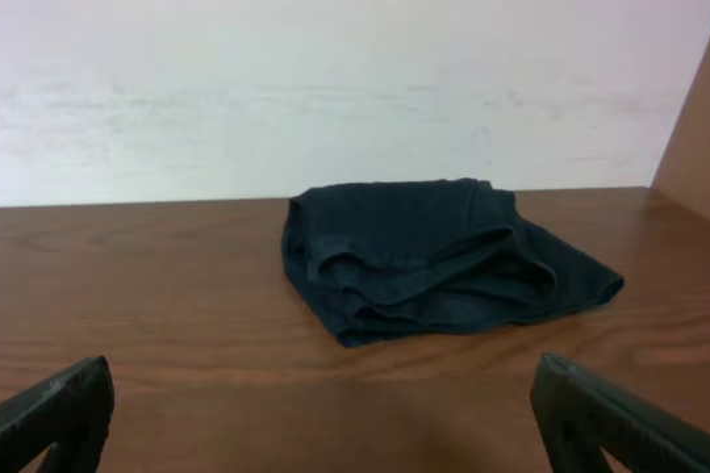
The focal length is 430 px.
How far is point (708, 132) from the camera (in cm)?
56.3
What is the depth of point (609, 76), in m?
0.569
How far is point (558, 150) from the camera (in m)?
0.618
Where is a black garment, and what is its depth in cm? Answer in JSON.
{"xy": [418, 258], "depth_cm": 40.8}
